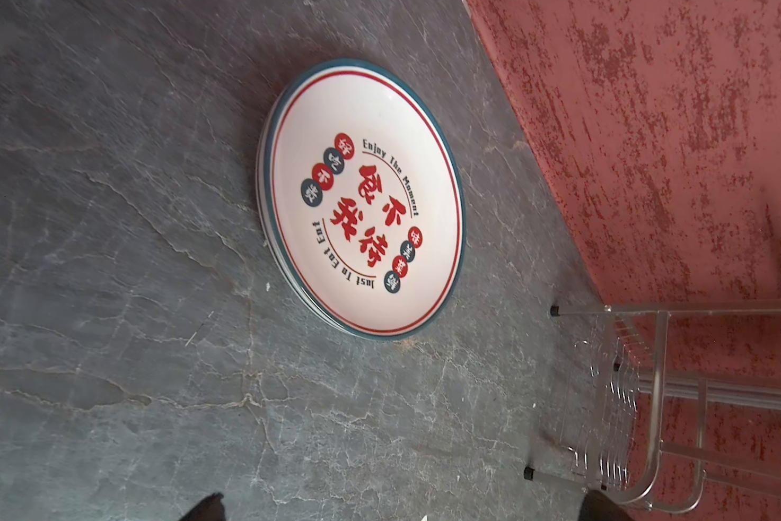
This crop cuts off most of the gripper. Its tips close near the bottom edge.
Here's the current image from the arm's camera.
**Would the top plate at x=359, y=177 remain out ahead of the end effector after it moves 0.6 m forward? Return JSON.**
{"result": false}

**Could you tell me how far to the left or right the top plate at x=359, y=177 is from the fingers? I need it in metres. Return JSON. Positive means right.**
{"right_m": -0.036}

**vertical offset, wrist-cam image, gripper line to the top plate at x=359, y=177
I need it in metres. Return JSON. Positive means up.**
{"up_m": 0.046}

